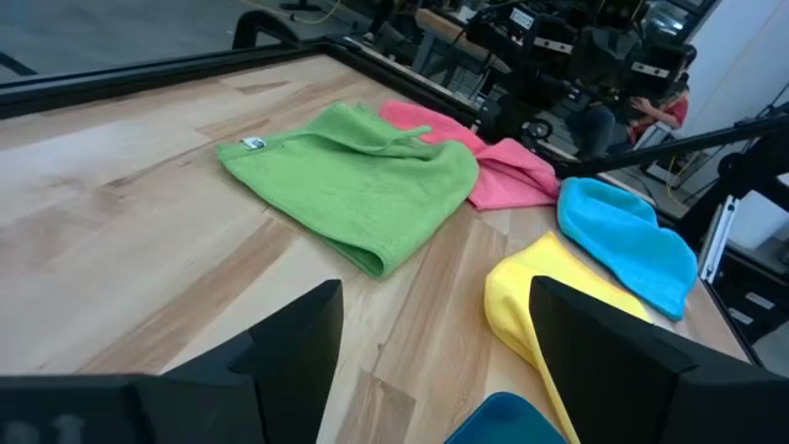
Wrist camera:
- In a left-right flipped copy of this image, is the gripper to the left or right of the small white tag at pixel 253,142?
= left
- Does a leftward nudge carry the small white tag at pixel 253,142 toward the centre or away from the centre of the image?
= away from the centre
